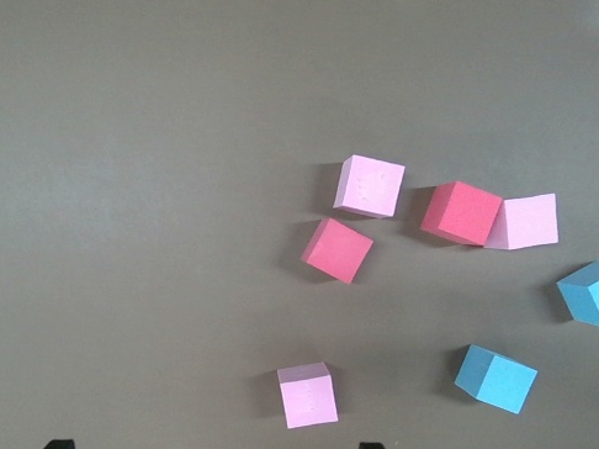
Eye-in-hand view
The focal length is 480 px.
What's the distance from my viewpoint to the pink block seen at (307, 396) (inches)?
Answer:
23.1
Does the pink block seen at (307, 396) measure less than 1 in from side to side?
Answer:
No
